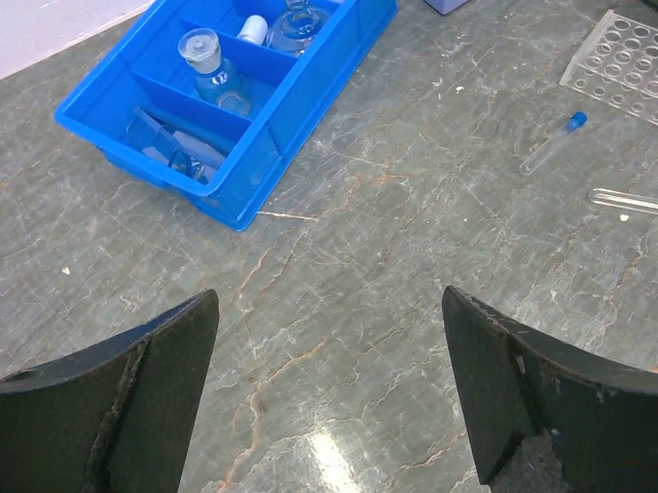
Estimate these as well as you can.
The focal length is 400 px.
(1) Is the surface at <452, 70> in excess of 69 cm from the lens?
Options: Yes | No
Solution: No
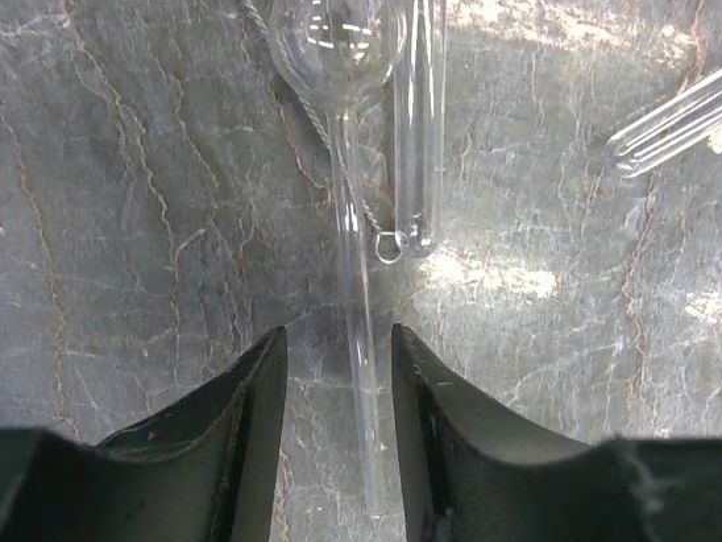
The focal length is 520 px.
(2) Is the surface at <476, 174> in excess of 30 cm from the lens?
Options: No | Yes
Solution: No
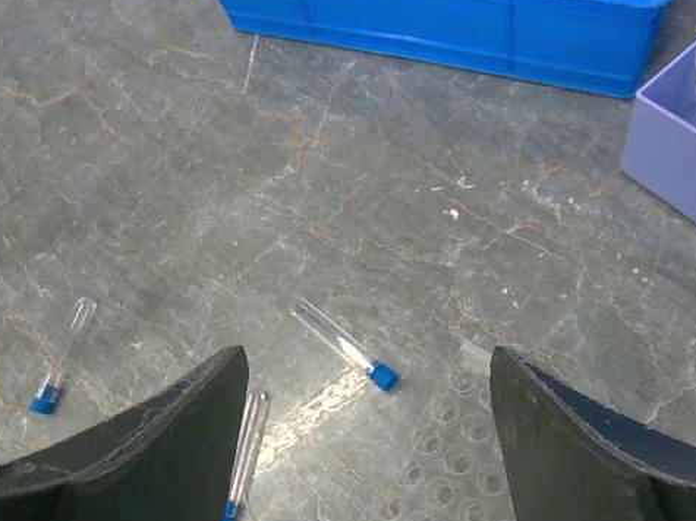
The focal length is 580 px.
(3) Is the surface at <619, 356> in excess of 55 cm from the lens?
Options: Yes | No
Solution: No
